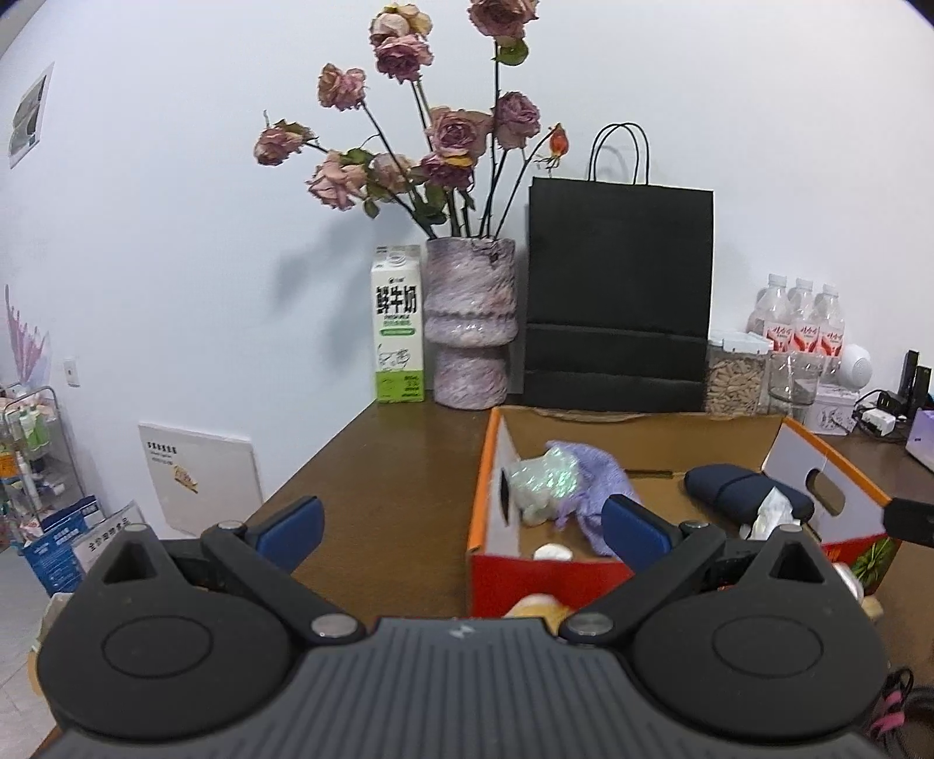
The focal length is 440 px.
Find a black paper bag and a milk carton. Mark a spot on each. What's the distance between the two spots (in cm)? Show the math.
Black paper bag: pixel (620, 259), depth: about 53.4 cm
Milk carton: pixel (397, 283), depth: about 61.4 cm
Offset across the image: about 30.5 cm
Depth offset = 61.4 - 53.4 = 8.0 cm
Straight-line distance = sqrt(offset across the image^2 + depth offset^2) = sqrt(30.5^2 + 8.0^2) = 31.5 cm
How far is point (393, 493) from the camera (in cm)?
41.4
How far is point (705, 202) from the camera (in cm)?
47.5
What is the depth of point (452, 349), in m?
0.616
